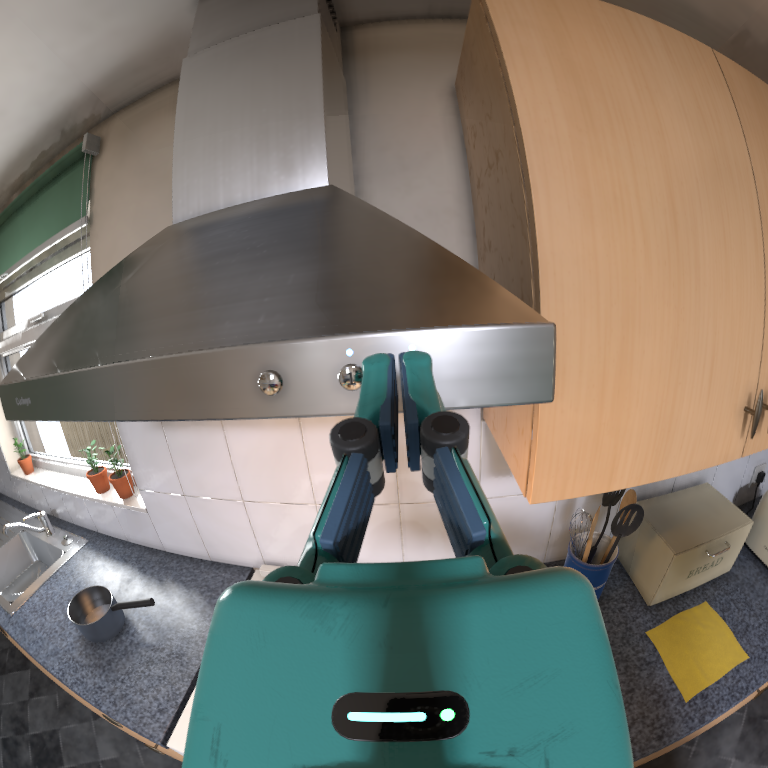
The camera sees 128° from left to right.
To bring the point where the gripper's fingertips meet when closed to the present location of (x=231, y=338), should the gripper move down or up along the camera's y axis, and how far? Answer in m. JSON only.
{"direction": "up", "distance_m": 0.034}

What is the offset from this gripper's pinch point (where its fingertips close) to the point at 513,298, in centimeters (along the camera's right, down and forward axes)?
(7.4, -5.7, 6.0)

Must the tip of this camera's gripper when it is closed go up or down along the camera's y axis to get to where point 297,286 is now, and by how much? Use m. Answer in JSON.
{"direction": "up", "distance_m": 0.074}

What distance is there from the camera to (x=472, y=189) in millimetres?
562

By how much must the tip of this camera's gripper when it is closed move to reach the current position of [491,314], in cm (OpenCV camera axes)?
(5.6, -4.5, 5.3)

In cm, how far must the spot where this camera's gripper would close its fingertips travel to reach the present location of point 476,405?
7.5

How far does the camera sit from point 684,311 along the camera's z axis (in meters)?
0.306

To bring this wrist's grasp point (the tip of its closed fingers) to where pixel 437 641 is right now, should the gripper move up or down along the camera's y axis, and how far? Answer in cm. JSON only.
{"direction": "down", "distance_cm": 3.4}

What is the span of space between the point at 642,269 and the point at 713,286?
138 mm

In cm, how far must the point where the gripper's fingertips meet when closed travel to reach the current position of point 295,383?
8.5

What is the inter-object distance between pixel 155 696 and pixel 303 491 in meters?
0.642

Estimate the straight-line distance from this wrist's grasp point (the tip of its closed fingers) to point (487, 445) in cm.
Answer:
62.1

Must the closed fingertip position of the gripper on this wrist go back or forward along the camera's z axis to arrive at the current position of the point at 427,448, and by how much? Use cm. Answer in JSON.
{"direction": "back", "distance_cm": 3.7}

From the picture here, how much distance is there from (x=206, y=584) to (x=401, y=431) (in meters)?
0.733

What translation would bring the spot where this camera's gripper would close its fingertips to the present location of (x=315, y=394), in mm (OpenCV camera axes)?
(-46, 1, 63)

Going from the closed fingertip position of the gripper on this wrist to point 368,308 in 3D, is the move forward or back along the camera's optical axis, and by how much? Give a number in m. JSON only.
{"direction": "forward", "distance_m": 0.068}

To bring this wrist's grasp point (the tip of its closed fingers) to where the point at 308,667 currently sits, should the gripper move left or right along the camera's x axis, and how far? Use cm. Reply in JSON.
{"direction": "left", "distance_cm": 1.7}

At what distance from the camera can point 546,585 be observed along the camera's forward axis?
0.150 feet

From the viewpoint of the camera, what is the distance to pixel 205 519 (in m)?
0.834

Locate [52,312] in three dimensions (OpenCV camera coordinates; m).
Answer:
(-1.262, -0.272, 0.853)
